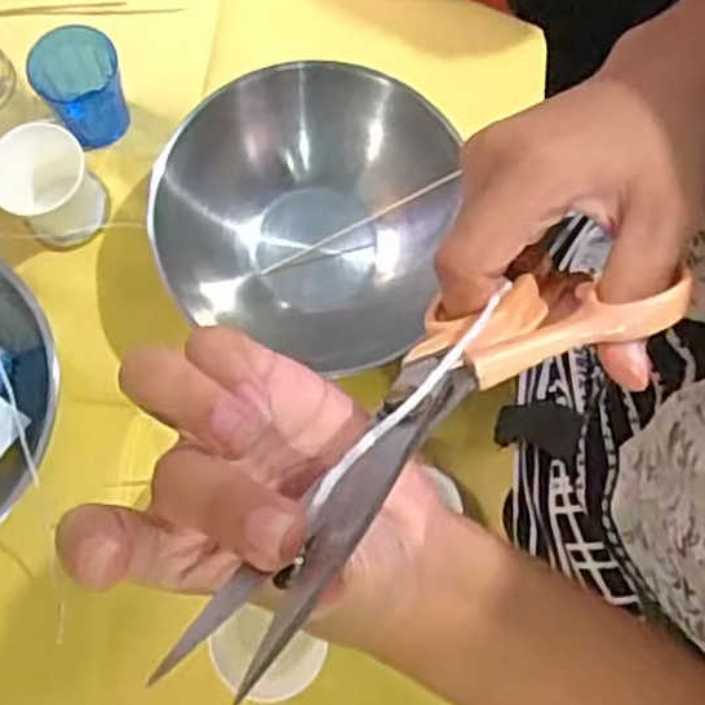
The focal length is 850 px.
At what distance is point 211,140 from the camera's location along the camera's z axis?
61.6cm

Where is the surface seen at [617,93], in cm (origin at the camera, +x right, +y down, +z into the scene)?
(8.8, -8.6, 27.4)

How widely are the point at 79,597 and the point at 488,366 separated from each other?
49.1cm

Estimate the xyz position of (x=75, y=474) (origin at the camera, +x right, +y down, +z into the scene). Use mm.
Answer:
(-208, 88, 646)

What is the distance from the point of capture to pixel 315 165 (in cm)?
66.6

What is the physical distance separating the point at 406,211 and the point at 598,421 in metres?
0.314

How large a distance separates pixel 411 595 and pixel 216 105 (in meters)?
0.446

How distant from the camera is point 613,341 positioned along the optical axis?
0.805ft

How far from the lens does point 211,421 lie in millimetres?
205

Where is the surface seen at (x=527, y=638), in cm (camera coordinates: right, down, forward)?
(5.5, 8.9, 29.3)

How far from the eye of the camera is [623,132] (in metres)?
0.261

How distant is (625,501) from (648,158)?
5.12 inches

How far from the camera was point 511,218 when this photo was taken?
0.255 metres

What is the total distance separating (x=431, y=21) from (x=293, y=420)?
621mm

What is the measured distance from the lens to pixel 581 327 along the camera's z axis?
24.3 cm

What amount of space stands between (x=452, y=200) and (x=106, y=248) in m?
0.286

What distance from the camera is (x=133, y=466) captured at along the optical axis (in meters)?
0.659

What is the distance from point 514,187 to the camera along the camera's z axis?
0.828ft
